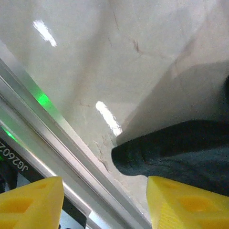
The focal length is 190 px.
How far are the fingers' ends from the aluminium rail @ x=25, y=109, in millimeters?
75 millimeters.
